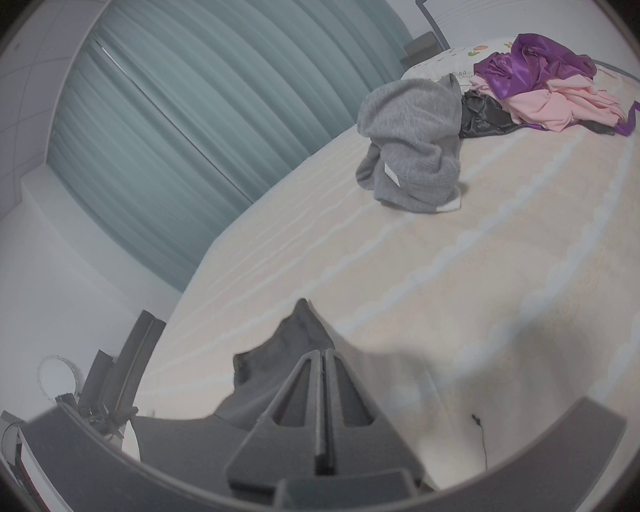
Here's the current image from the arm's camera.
**Question:** camera distance: the point at 186,258 less than the point at 279,106? (Y/N)
**Answer:** N

**Question:** If you measured from the camera, would the point at 255,179 or the point at 216,407 be closer?
**Answer:** the point at 216,407

**Question:** Measure the straight-line distance from the point at 216,407 to the point at 492,256. Give it in millimeters.
**Answer:** 346 mm

**Question:** What's the distance to the point at 428,348 from the camera position? Give it in millimeters.
**Answer:** 114 mm

**Question:** Find the depth of the point at 158,279. Give it in millimeters.
**Answer:** 1887 mm

**Question:** Give me the depth of the point at 492,256. Give it in millimeters.
**Answer:** 119 mm

